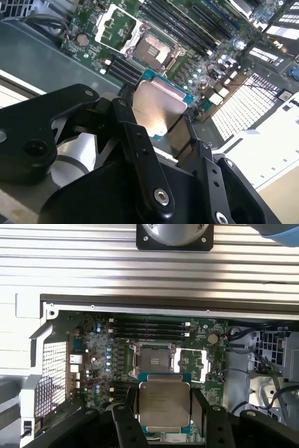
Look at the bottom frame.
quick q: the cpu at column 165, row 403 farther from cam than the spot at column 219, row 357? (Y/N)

N

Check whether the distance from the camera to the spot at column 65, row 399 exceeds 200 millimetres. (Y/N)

Y

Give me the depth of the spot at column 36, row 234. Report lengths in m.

The camera is 0.390 metres from the spot at column 36, row 234.

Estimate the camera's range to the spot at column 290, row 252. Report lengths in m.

It's 0.380 metres away.

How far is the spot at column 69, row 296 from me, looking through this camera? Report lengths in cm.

About 22.1 centimetres from the camera.

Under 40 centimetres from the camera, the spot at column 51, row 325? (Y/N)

Y

